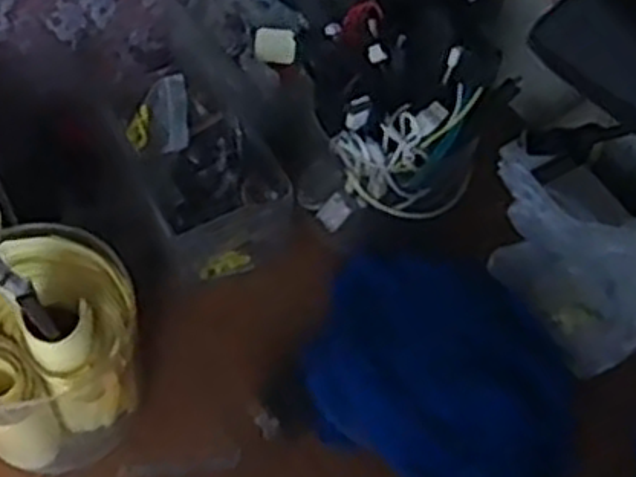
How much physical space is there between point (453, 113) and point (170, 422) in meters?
0.282

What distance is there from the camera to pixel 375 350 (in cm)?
66.6

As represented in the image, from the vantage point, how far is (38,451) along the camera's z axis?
2.148 feet

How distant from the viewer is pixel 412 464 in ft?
2.183

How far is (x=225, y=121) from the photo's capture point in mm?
724

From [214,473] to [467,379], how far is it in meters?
0.175

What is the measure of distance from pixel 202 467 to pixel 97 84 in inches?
12.31

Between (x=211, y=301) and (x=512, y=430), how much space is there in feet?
0.722

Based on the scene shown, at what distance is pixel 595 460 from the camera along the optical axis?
674 millimetres

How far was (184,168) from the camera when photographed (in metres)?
0.707

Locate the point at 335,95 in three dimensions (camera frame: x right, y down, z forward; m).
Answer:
(0.011, -0.091, 0.636)

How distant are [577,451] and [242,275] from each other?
9.93 inches

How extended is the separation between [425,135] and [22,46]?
31.0cm

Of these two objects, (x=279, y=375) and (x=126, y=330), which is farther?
(x=279, y=375)

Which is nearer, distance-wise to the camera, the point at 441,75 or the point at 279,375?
the point at 441,75

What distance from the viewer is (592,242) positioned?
67.8 centimetres

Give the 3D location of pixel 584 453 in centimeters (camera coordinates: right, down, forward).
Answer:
(17.2, 13.8, 67.6)

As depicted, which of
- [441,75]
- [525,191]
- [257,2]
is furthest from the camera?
[257,2]

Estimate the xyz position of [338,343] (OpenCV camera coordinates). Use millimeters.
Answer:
(13, 68, 668)

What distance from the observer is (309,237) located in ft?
2.422

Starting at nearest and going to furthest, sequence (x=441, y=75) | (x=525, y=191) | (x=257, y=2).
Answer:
(x=441, y=75) → (x=525, y=191) → (x=257, y=2)

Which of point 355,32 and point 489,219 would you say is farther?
point 489,219

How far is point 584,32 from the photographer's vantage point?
1.109 ft
